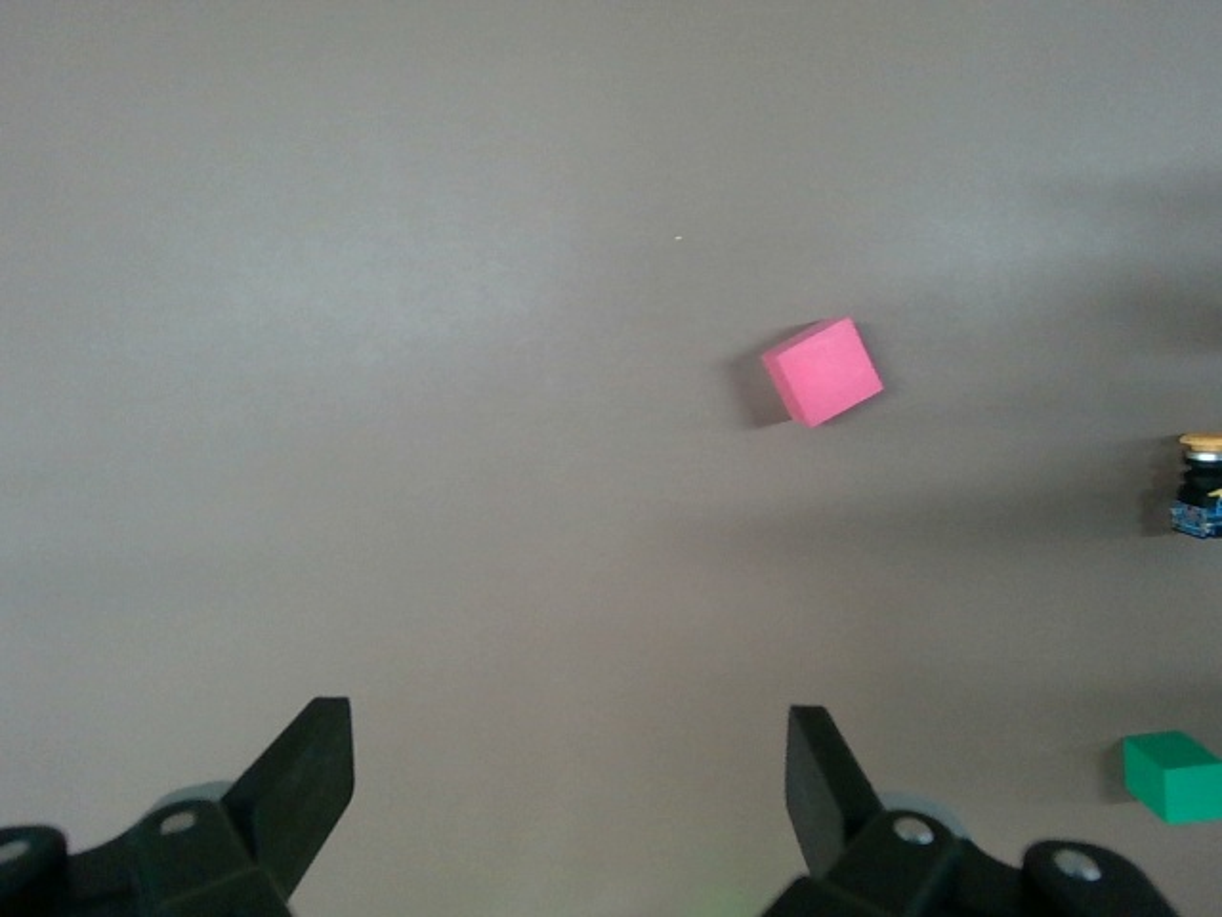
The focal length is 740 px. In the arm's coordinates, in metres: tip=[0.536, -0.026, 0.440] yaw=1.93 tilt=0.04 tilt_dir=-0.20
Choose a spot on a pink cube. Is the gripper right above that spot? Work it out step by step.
Pink cube: at (821, 371)
Spot straight below the gripper: (617, 474)
Offset right in the image ≈ 0.151 m
Offset up in the image ≈ 0.080 m
Image right, in the arm's axes = (cos(yaw), sin(yaw)) = (cos(1.93), sin(1.93)) = (-0.352, 0.936)
Image up, in the arm's axes = (-sin(yaw), cos(yaw)) = (-0.936, -0.352)
Move = offset right * image right + offset up * image up = 0.151 * (-0.352, 0.936) + 0.080 * (-0.936, -0.352) = (-0.128, 0.113) m
Goal = tip + move = (0.536, -0.026) + (-0.128, 0.113) = (0.408, 0.087) m
Length of the move = sqrt((-0.128)^2 + 0.113^2) = 0.171 m
Lined up (within 0.02 m)? 0.171 >= 0.02, so no
